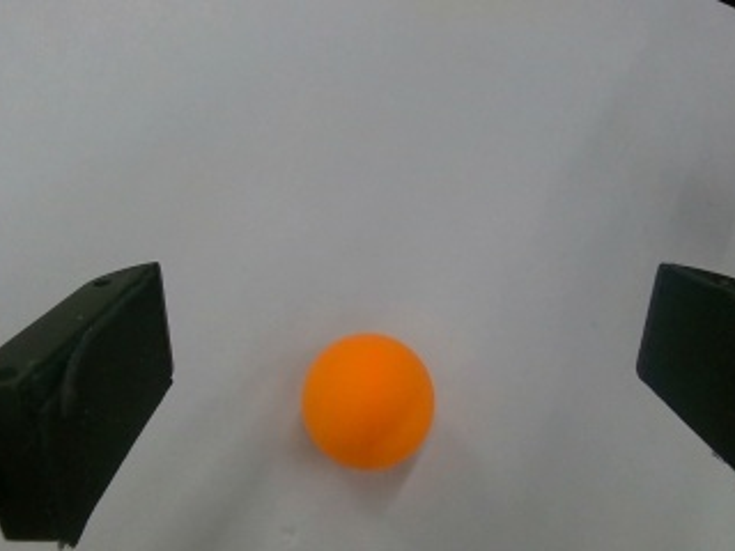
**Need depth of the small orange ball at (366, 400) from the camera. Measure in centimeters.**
13.7 cm

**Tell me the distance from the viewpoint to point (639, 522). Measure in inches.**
6.6 in

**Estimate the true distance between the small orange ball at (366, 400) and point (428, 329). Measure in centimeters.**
5.7 cm

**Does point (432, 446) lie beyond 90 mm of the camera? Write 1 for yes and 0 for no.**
1

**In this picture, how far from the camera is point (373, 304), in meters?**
0.188 m

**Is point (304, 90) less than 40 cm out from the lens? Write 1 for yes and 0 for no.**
1

